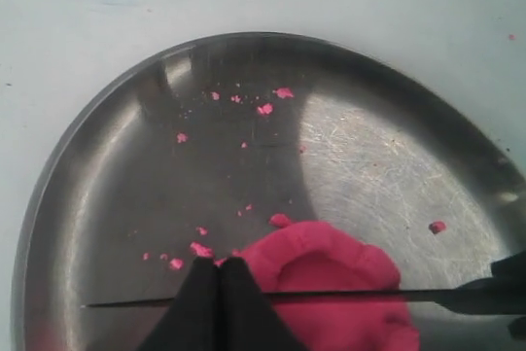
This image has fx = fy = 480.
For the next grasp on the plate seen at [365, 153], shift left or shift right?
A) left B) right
B)
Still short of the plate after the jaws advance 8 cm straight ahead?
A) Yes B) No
A)
